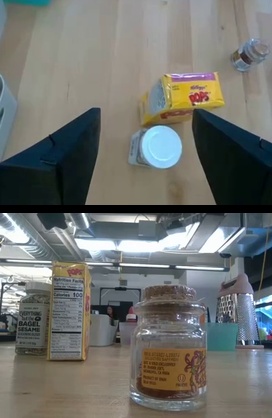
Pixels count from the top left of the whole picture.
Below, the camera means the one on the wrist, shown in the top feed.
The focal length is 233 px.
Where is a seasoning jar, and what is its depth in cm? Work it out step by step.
Pixel: (157, 149)
Opposite edges: (153, 167), (159, 125)
Size in pixels = sqrt((159 - 153)^2 + (167 - 125)^2) = 42 px
Actual size ≈ 4.4 cm
Depth = focal length * actual size / size in pixels = 233 * 4.4 / 42 = 24.4 cm
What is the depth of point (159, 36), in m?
0.423
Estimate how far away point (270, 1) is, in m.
0.492
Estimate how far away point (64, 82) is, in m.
0.370
